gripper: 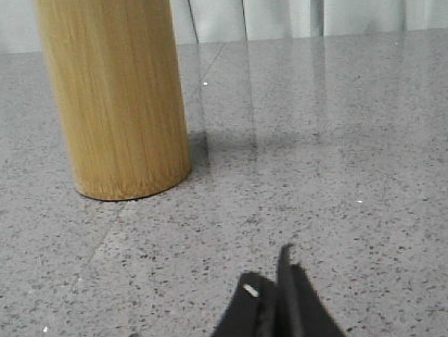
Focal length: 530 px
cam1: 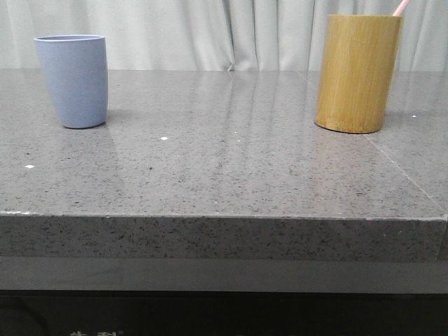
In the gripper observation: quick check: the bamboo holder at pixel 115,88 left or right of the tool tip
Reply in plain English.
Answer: Should be left.
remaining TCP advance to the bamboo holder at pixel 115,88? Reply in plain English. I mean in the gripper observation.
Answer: About 21.3 centimetres along the axis.
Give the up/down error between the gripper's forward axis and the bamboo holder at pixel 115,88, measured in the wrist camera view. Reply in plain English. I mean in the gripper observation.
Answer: The bamboo holder at pixel 115,88 is 0.2 centimetres up.
